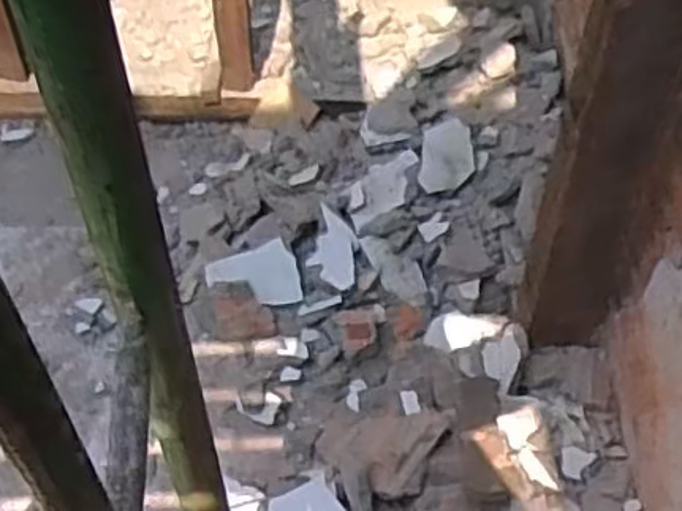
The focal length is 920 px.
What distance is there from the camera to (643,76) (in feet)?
3.69

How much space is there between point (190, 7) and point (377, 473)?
4.264 feet

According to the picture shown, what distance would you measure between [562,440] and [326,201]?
2.125ft

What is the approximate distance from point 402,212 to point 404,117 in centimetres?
21.6

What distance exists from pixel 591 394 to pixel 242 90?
0.93 m

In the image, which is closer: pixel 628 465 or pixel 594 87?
pixel 594 87

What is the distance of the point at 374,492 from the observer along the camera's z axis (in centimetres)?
135.7

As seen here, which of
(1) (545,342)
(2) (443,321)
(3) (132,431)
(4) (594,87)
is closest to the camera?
(3) (132,431)

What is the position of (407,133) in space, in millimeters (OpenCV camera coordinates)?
(128, -234, 1814)

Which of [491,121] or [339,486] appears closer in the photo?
[339,486]

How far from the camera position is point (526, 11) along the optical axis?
6.717 feet

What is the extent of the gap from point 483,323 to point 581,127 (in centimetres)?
49.4

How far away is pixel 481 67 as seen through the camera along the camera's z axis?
191.5 cm

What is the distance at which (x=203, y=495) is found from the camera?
29.72 inches

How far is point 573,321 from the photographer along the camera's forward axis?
143.0cm

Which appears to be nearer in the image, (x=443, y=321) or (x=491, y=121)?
(x=443, y=321)

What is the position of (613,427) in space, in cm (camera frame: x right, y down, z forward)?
(42.8, 27.2, 144.3)

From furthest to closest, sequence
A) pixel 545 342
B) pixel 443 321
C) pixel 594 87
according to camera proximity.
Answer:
1. pixel 443 321
2. pixel 545 342
3. pixel 594 87

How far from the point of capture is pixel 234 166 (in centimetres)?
188.9

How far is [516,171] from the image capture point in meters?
1.78

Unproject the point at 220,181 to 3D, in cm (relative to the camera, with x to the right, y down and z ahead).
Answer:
(-24.2, -14.8, 186.1)

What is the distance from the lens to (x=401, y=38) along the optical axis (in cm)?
199.3

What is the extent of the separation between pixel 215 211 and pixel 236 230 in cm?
5.8
